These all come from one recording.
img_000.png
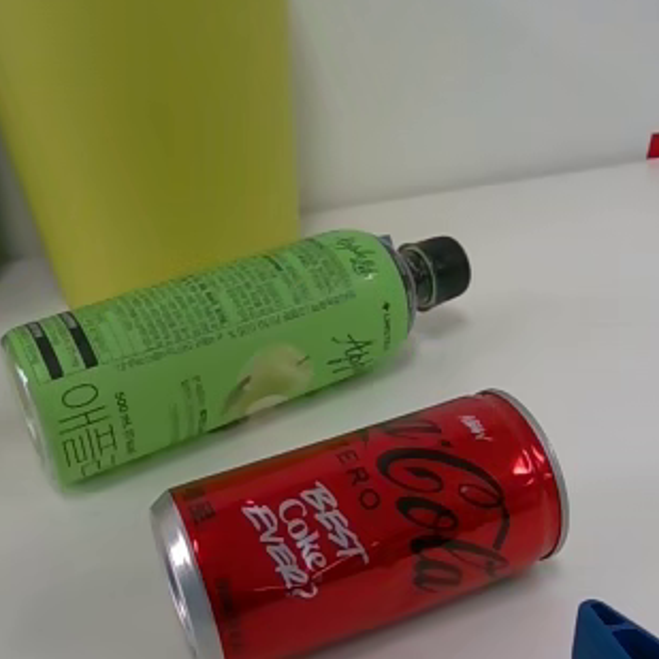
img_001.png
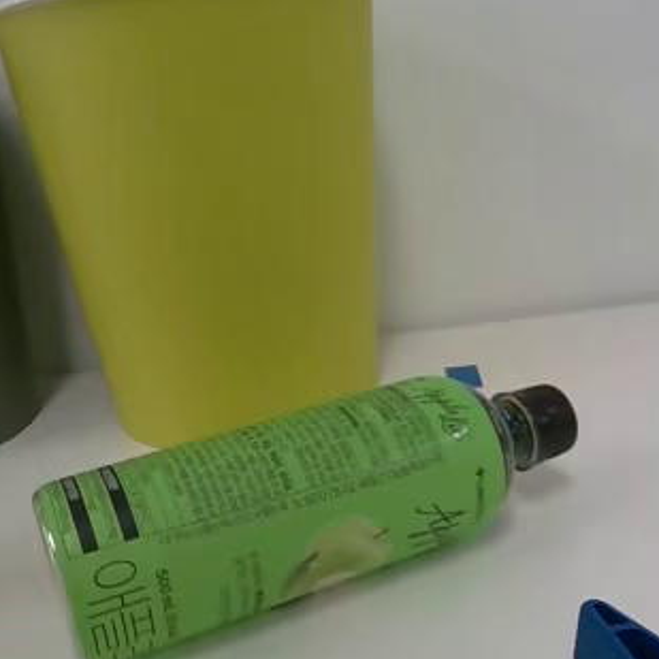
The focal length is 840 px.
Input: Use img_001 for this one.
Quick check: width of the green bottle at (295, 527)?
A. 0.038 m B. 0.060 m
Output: B
